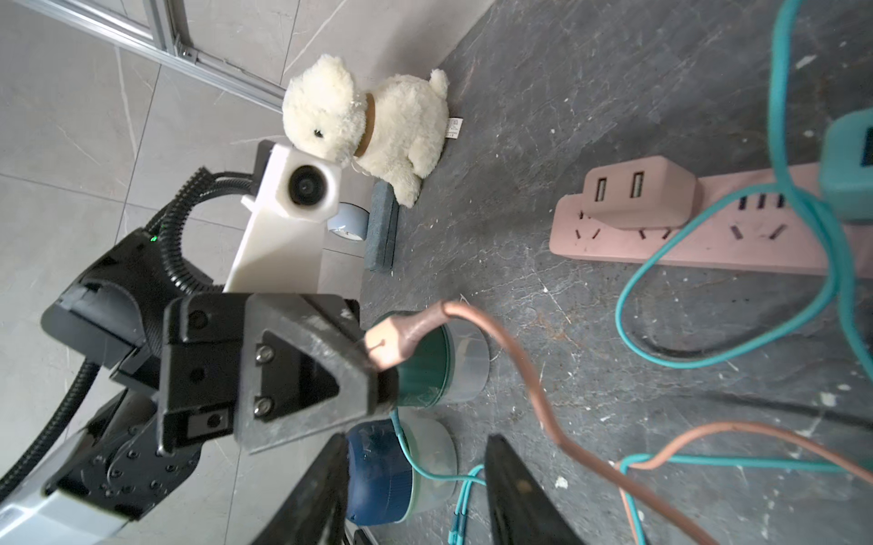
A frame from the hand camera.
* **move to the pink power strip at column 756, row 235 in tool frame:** Right by 16.2 centimeters, up by 3.7 centimeters, forward by 7.9 centimeters.
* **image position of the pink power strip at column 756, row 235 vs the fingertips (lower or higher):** Higher.
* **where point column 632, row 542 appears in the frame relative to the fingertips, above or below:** Below.
